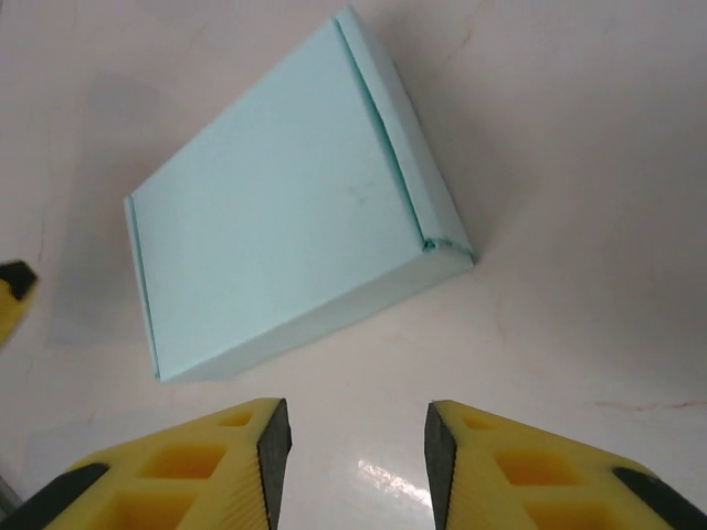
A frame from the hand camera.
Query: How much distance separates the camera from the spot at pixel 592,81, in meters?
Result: It's 0.153 meters away.
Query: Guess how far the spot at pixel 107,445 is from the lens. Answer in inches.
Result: Depth: 11.5 inches.
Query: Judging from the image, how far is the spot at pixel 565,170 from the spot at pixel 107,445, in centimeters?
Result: About 32.1 centimeters, straight-line.
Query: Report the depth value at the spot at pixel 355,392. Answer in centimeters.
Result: 19.3 centimeters, roughly.
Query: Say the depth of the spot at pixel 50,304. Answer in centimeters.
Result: The spot at pixel 50,304 sits about 35.6 centimeters away.
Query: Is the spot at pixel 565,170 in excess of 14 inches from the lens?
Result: no
